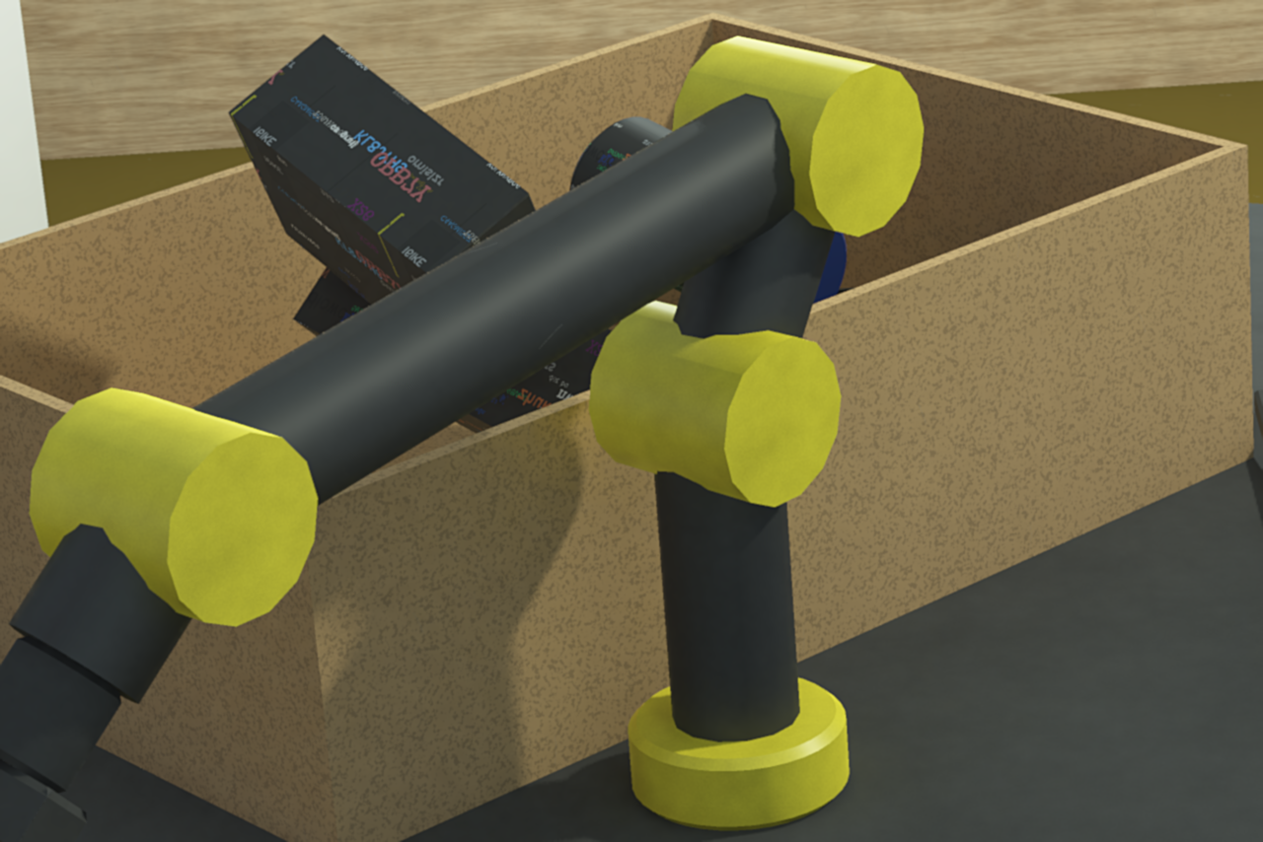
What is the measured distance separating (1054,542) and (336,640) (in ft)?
1.482

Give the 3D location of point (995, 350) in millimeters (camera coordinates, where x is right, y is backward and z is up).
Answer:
(176, -2113, 34)

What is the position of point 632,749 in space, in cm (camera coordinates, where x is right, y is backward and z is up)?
(0.1, -193.4, -14.5)

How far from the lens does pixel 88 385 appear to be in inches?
88.45

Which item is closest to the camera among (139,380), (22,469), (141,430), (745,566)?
(141,430)

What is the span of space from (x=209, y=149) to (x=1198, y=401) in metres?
2.830

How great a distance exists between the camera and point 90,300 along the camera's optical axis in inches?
87.99

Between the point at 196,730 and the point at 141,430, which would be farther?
the point at 196,730

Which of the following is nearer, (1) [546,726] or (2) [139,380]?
(1) [546,726]

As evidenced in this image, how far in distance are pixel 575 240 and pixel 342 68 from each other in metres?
0.384

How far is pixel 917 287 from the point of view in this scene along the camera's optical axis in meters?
2.066

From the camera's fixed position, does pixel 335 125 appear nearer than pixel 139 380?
Yes

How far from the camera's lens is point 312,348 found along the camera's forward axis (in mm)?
1690

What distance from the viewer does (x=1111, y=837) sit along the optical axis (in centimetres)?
188.3

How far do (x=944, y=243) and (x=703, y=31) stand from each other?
0.201 m

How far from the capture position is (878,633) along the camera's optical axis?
6.875 ft

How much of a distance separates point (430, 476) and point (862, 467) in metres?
0.267

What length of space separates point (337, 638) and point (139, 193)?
297.6 cm

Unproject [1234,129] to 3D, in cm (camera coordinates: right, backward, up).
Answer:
(65.4, -473.9, 31.6)

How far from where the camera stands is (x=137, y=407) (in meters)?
1.643

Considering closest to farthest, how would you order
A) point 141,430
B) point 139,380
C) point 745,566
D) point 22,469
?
point 141,430 → point 745,566 → point 22,469 → point 139,380

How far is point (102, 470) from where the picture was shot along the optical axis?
1.622 m

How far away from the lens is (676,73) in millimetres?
2469
